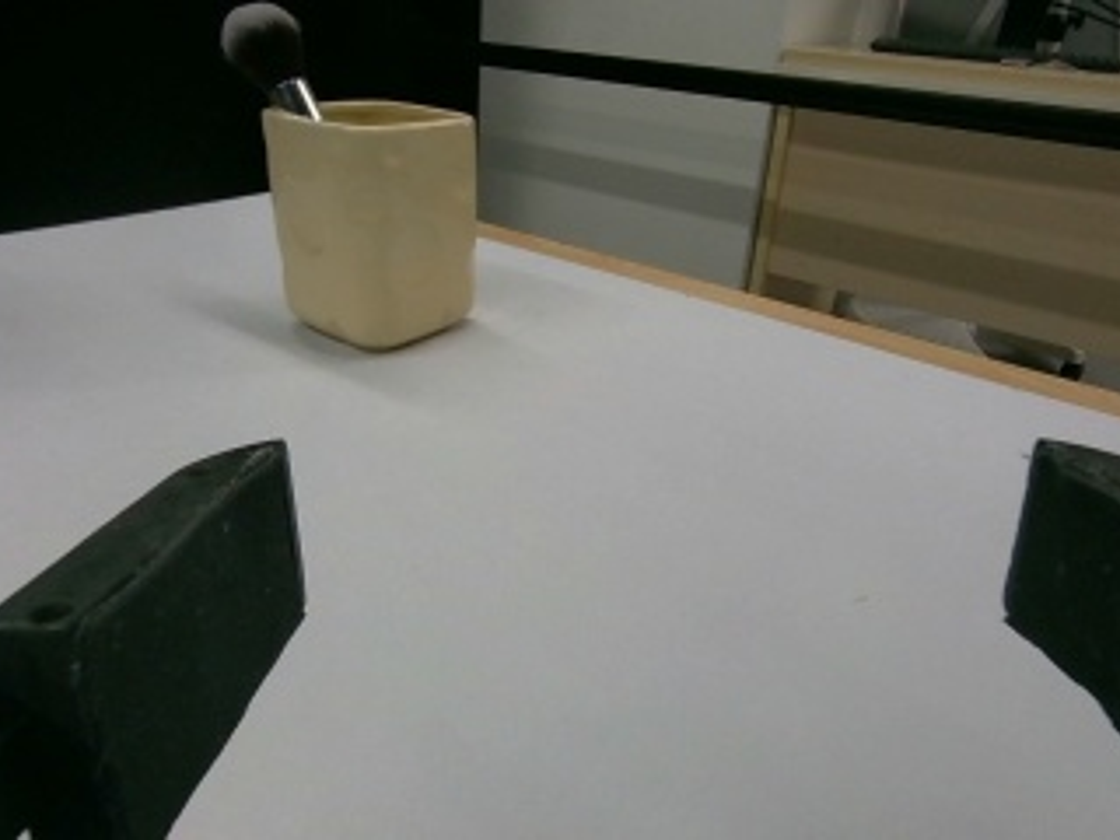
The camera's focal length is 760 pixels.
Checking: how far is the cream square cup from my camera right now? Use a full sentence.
The camera's distance to the cream square cup comes out to 0.354 m.

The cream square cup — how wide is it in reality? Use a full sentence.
Measured across, the cream square cup comes to 0.097 m.

